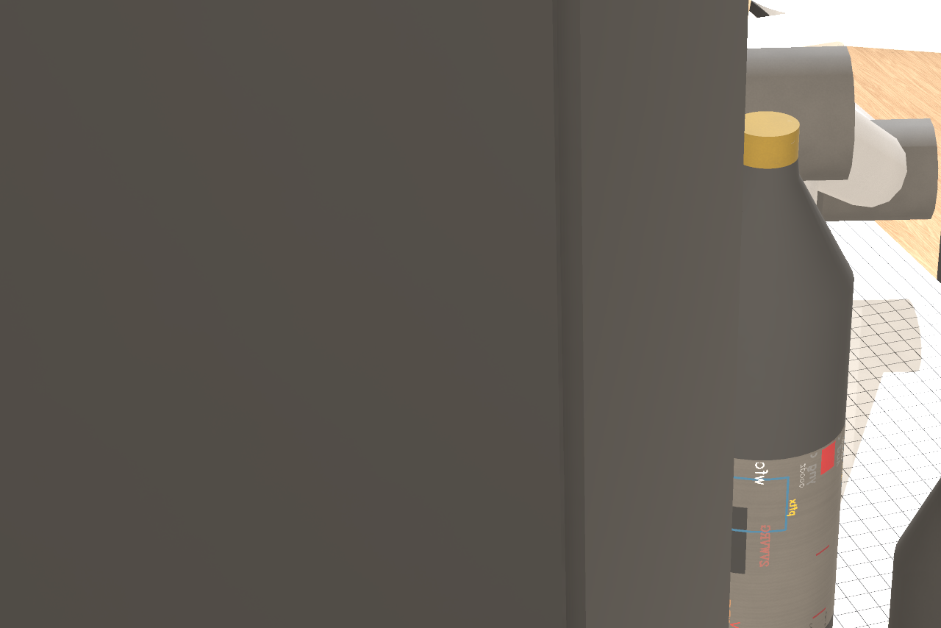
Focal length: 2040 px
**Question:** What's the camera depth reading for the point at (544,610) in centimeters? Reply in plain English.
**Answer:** The camera's distance to the point at (544,610) comes out to 74.7 cm.

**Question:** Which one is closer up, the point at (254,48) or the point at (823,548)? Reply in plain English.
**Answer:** In the comparison between the point at (254,48) and the point at (823,548), the closer to the camera is the point at (254,48).

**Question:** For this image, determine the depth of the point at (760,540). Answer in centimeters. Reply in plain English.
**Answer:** The estimated depth of the point at (760,540) from the camera is 100.1 cm.

